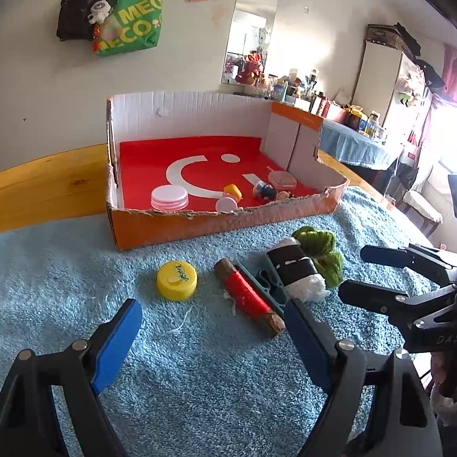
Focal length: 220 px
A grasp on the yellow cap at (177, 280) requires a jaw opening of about 3.0 cm.
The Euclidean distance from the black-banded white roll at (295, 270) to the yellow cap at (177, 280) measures 9.1 cm.
